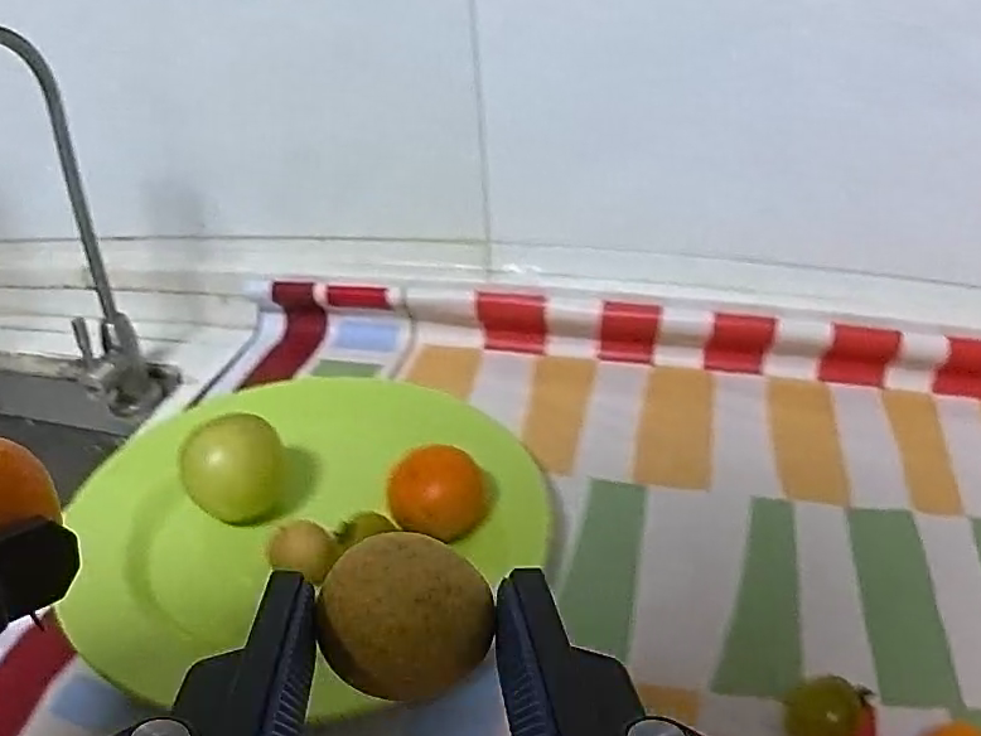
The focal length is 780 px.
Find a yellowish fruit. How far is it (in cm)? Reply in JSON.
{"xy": [404, 616], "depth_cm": 11.4}
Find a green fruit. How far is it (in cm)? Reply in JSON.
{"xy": [824, 713], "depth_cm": 21.8}
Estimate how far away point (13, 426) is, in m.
0.49
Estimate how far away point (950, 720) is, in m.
0.22
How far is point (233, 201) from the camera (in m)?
0.51
